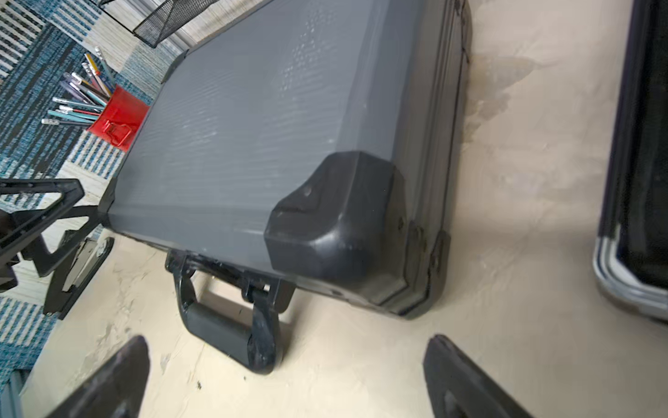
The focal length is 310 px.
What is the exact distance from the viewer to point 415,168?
14.5cm

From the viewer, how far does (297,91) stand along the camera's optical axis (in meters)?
0.169

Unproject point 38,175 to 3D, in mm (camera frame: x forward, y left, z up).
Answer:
(519, 571, 59)

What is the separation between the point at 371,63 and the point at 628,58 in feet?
0.374

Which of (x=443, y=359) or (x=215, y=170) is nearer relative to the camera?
(x=443, y=359)

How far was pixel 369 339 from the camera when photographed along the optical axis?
0.668ft

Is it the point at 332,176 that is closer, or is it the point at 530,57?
the point at 332,176

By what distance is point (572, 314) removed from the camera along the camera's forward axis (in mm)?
162

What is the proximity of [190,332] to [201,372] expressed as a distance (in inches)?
1.27

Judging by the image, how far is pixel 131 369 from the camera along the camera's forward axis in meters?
0.080

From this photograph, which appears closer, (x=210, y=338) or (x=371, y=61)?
(x=371, y=61)

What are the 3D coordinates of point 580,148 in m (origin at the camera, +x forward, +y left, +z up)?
(0.184, -0.128, 0.031)

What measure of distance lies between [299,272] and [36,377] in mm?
601

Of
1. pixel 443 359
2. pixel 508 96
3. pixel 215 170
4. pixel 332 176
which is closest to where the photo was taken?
pixel 443 359

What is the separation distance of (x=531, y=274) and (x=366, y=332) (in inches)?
3.70

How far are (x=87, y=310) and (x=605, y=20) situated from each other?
2.114ft

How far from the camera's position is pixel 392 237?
131 millimetres

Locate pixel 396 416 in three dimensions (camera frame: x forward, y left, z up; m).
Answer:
(0.181, -0.031, -0.102)

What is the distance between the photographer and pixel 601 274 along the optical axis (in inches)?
5.22

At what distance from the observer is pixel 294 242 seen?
0.425 feet

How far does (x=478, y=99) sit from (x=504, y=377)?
6.23 inches

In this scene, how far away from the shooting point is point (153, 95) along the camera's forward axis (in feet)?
2.224

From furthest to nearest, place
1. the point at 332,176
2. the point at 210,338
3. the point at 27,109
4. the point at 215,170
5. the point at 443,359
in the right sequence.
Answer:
the point at 27,109 > the point at 210,338 > the point at 215,170 > the point at 332,176 > the point at 443,359
